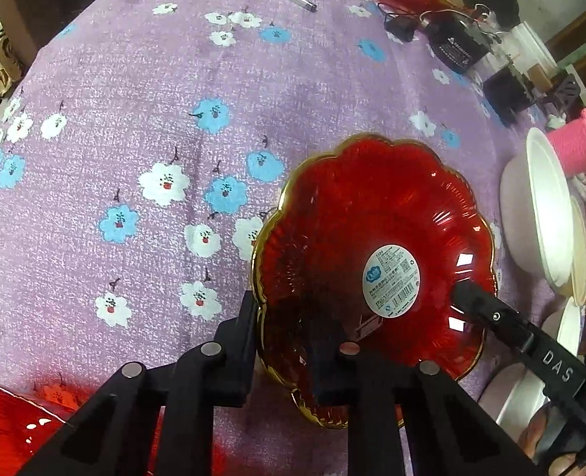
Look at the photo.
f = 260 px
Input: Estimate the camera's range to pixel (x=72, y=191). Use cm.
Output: 10.5 centimeters
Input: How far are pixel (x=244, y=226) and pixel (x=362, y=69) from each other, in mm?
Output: 151 millimeters
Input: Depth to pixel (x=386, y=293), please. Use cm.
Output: 14.3 centimeters
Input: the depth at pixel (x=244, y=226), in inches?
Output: 5.1 inches
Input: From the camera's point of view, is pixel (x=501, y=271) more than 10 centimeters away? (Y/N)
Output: Y
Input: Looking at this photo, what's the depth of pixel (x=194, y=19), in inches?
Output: 5.4 inches
